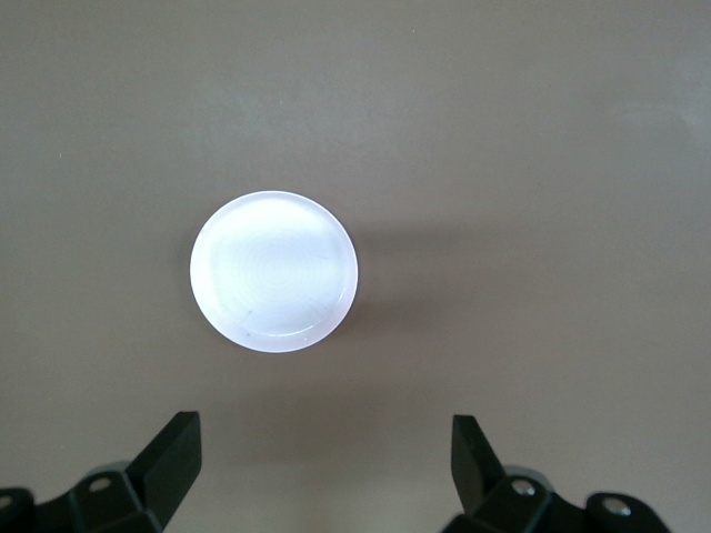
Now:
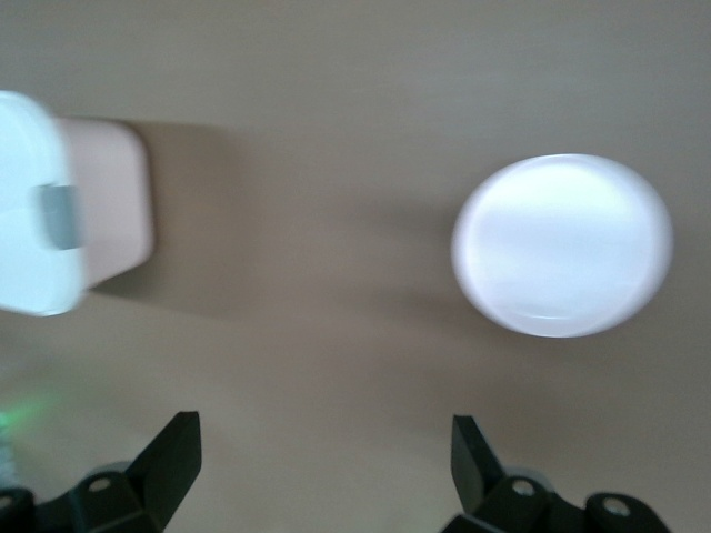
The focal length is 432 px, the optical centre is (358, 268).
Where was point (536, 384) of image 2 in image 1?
[299, 395]
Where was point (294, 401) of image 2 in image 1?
hidden
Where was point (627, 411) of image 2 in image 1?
[375, 396]
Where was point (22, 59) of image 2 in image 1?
out of view
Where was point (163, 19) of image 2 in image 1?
out of view
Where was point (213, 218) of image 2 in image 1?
out of view
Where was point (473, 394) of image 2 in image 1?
[248, 420]
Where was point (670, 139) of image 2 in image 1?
[343, 168]
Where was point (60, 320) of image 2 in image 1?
out of view
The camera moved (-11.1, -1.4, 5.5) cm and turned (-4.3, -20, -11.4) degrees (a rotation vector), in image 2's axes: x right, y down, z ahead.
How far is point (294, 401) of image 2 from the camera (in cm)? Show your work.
In image 1: hidden, so can't triangulate
Depth by eye ≈ 59.2 cm
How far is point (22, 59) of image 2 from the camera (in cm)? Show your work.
In image 1: out of view, so can't triangulate
Depth by eye ≈ 58.5 cm
